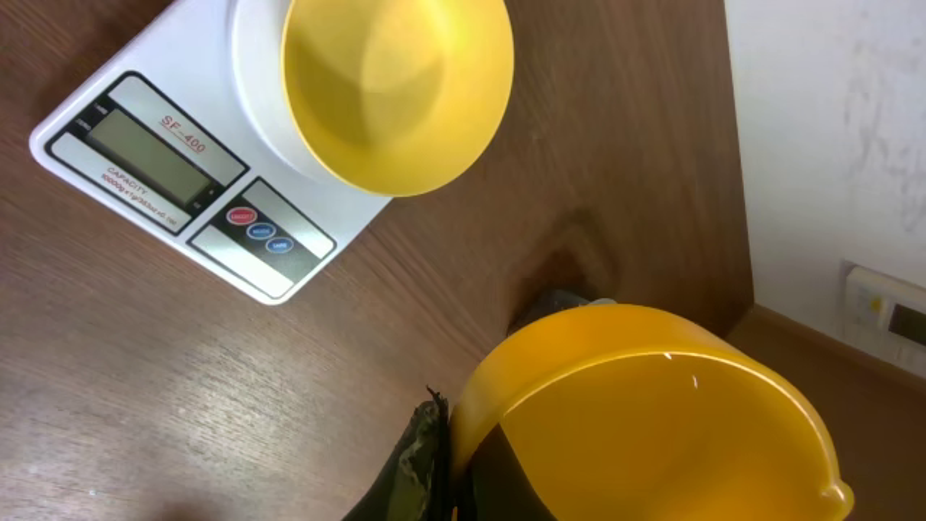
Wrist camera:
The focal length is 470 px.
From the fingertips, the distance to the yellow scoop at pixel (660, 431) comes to 55 millimetres.
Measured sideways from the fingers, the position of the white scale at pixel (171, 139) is 145 millimetres to the left.
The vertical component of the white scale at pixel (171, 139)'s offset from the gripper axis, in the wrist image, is 25 millimetres up.
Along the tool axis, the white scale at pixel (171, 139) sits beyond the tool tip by 164 millimetres.
